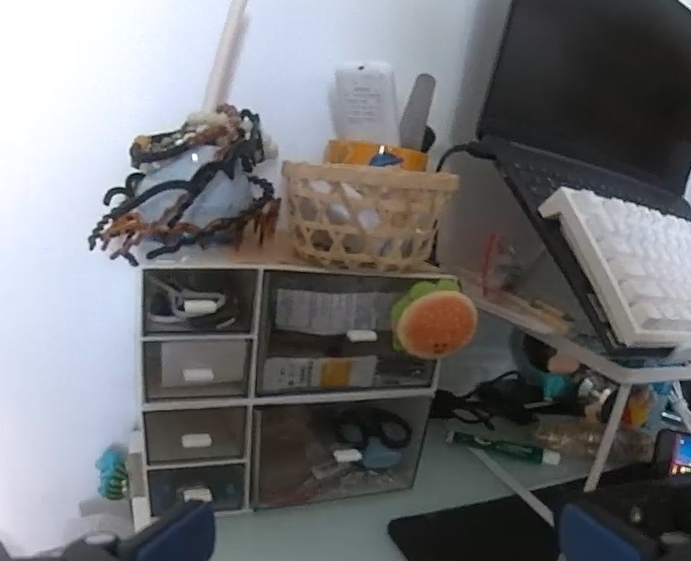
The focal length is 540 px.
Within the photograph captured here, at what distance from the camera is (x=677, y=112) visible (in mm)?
556

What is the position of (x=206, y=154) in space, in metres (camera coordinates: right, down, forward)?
(-0.099, -0.092, 0.372)

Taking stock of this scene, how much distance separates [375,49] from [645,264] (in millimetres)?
310

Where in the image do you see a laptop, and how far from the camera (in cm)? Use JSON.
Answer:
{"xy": [595, 74], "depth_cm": 49.3}

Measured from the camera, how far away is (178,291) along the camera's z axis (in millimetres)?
324

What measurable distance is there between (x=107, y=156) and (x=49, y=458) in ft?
0.967

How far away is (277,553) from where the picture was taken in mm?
337

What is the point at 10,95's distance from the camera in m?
0.375

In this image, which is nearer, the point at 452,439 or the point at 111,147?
the point at 111,147

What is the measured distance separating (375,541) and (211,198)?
10.92 inches

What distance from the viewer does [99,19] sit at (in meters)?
0.387

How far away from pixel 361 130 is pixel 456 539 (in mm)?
330

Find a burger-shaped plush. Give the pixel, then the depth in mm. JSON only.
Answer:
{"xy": [436, 323], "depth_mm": 364}

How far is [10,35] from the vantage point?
1.181 feet

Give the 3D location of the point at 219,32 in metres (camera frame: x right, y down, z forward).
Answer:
(-0.111, -0.220, 0.428)

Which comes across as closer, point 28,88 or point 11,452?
point 28,88

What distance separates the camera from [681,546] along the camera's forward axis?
0.076 m

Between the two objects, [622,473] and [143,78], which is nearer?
[143,78]

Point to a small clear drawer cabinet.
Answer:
[286, 387]

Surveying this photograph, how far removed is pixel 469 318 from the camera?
372mm
